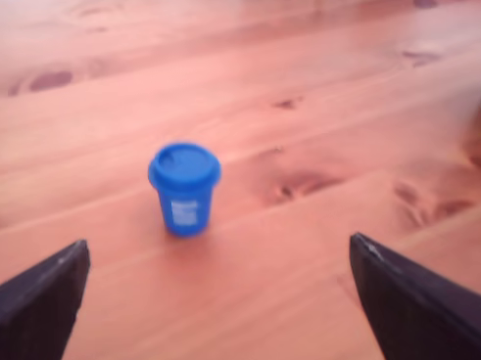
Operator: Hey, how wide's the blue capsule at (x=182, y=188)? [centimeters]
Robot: 3.1 cm
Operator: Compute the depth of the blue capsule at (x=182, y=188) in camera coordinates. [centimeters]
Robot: 20.7 cm
